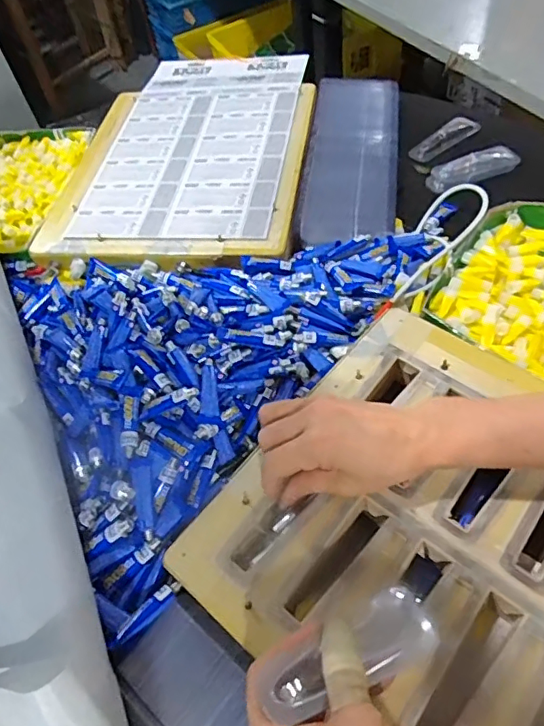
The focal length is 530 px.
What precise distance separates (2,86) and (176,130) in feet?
5.881

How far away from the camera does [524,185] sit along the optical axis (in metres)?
0.666

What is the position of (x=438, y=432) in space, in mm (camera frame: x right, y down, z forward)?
(107, 44, 338)

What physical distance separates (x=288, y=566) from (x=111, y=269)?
38.0cm

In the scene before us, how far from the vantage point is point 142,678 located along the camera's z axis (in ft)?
1.110

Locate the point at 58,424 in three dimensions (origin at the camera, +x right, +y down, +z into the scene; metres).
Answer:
(-0.189, 0.054, 0.468)

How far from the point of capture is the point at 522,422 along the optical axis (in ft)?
1.063

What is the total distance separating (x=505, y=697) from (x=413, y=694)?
0.173ft

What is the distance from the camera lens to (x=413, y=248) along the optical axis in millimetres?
540

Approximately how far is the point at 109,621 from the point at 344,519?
0.575ft

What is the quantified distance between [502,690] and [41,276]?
1.892ft

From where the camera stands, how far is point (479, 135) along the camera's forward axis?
67.5 centimetres

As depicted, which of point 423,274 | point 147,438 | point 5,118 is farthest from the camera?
point 5,118

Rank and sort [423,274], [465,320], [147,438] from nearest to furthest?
[147,438] → [465,320] → [423,274]

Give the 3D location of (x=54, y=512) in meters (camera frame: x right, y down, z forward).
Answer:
(-0.158, 0.108, 0.383)

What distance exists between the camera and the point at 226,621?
0.347m

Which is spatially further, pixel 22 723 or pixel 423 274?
pixel 423 274

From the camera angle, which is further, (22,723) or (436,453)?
(436,453)

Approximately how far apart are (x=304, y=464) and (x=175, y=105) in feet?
2.039

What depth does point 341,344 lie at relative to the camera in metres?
0.478

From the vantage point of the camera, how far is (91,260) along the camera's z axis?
586 mm

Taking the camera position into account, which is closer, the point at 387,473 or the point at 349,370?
the point at 387,473

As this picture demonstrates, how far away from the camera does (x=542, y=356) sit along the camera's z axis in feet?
1.487
